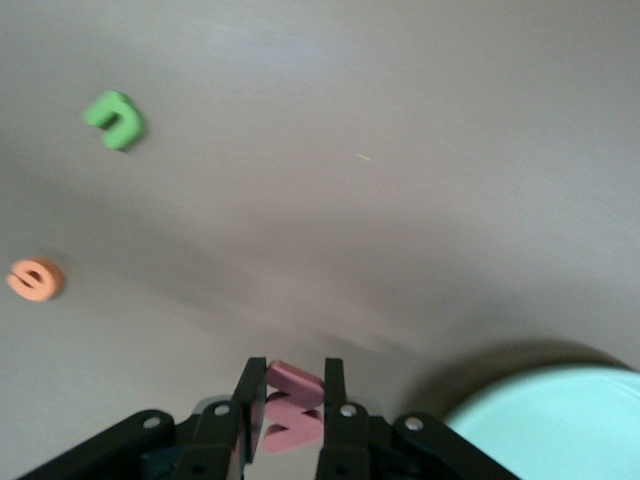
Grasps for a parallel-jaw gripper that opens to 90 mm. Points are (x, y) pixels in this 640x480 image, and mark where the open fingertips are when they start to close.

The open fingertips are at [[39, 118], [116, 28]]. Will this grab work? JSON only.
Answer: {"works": false, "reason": "misses"}

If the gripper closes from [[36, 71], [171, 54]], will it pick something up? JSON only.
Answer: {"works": false, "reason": "misses"}

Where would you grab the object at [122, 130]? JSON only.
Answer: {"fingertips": [[90, 146], [151, 93]]}

